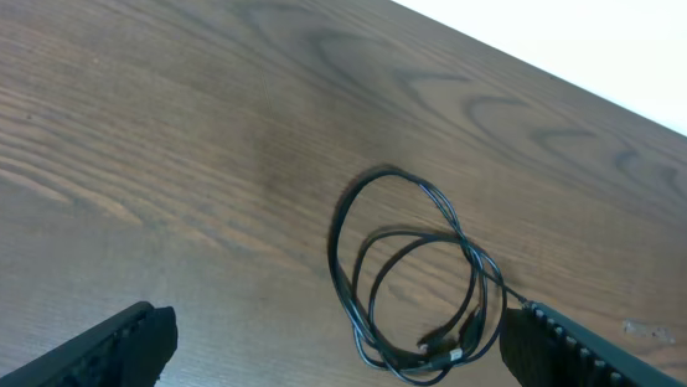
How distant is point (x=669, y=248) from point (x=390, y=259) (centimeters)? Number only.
41.3
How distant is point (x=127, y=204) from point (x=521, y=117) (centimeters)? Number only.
46.9
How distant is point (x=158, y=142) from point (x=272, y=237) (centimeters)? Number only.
14.1
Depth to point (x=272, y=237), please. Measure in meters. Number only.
0.390
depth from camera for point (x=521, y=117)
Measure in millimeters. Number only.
522
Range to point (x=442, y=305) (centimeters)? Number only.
42.7
